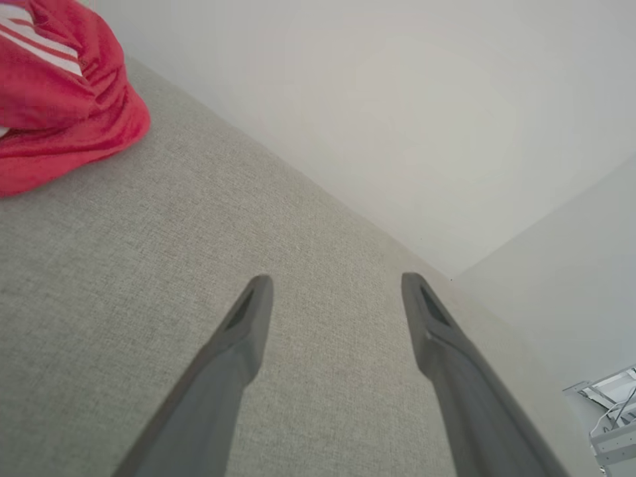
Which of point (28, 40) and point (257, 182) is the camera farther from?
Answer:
Point (257, 182)
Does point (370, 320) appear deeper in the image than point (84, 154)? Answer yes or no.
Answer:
Yes
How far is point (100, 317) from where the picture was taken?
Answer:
Roughly 17.3 centimetres
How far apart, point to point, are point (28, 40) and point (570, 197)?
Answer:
Roughly 84.1 centimetres
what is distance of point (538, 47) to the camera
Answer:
Roughly 46.6 centimetres
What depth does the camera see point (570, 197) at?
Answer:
Roughly 64.4 centimetres
